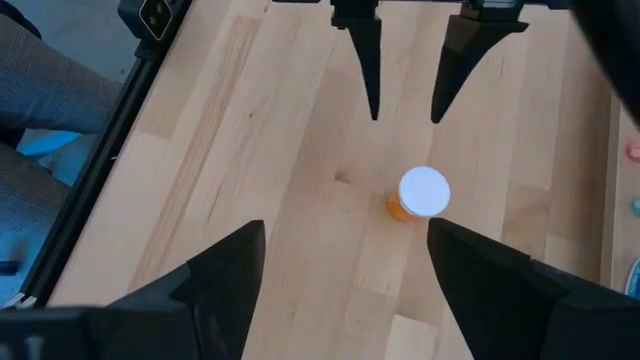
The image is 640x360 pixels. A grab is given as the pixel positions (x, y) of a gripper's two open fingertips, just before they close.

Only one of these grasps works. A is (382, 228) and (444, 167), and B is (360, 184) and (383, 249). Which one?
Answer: A

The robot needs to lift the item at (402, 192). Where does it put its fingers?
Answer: [[395, 169], [433, 226]]

